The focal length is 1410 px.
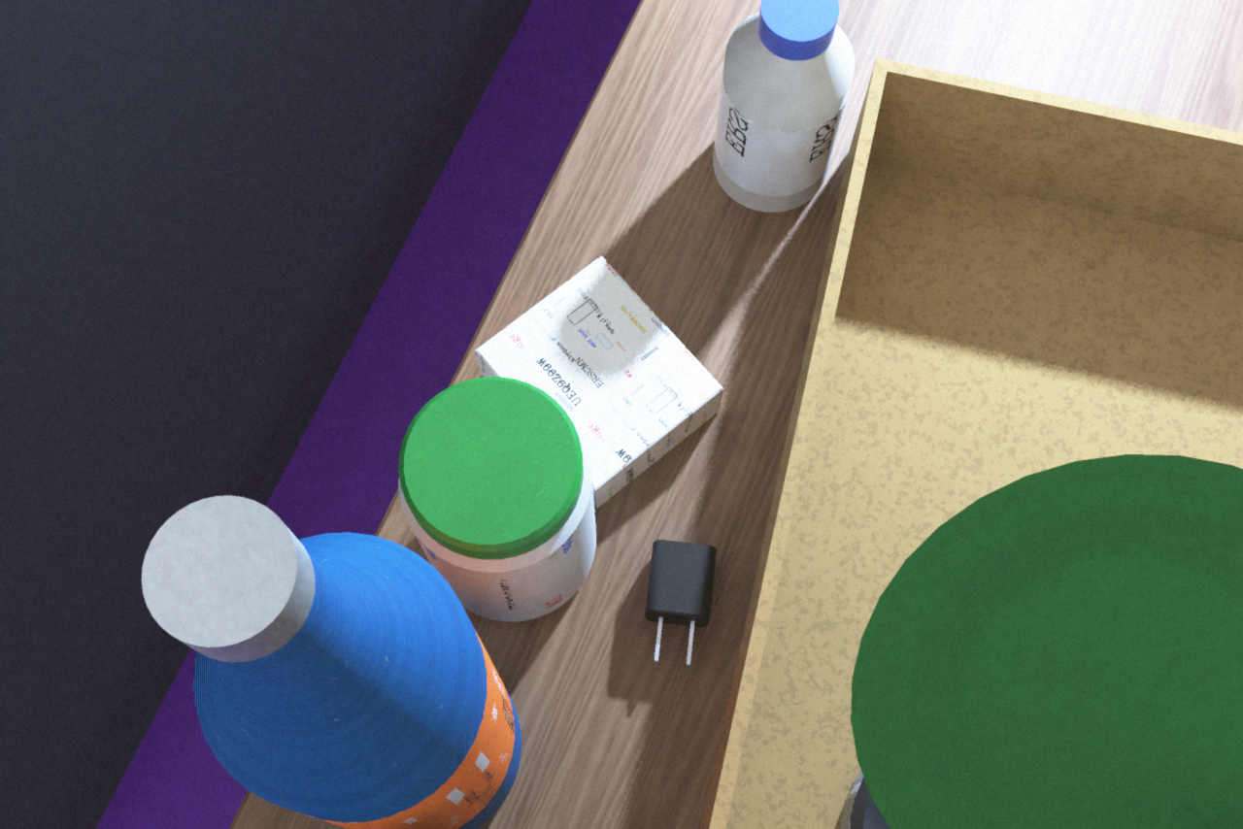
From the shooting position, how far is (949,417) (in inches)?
23.55

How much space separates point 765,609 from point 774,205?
20.9 cm

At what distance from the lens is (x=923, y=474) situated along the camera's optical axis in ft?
1.94

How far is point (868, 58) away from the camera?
2.171ft

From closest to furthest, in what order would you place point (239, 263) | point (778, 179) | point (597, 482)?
point (597, 482) < point (778, 179) < point (239, 263)

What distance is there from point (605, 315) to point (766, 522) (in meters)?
0.11

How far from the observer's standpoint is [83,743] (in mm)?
1180

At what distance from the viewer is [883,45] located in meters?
0.66

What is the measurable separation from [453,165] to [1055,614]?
1135mm

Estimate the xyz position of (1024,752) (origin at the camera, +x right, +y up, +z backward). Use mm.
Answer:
(140, -118, -489)

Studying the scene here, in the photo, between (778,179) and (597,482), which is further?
(778,179)

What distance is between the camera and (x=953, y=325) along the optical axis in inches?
24.12

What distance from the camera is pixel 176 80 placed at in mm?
921

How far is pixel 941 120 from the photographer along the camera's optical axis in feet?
1.95

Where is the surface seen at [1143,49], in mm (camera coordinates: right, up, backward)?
(246, 172, -663)

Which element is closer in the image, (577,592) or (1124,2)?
(577,592)

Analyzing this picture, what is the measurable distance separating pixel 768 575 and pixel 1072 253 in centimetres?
23.1

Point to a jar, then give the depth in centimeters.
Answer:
(500,496), 47.3 centimeters
